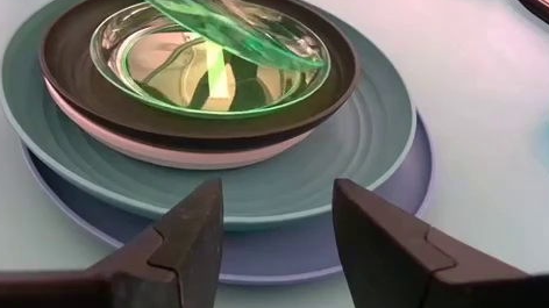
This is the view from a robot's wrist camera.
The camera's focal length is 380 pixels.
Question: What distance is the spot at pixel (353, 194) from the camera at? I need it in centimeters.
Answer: 9.6 centimeters

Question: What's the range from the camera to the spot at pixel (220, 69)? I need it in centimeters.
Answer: 24.2 centimeters

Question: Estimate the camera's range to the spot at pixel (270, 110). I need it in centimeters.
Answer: 20.7 centimeters

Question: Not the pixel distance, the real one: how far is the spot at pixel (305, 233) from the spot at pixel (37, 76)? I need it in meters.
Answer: 0.180 meters

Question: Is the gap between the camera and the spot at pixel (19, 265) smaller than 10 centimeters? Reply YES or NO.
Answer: NO

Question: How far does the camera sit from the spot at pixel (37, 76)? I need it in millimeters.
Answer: 211 millimeters

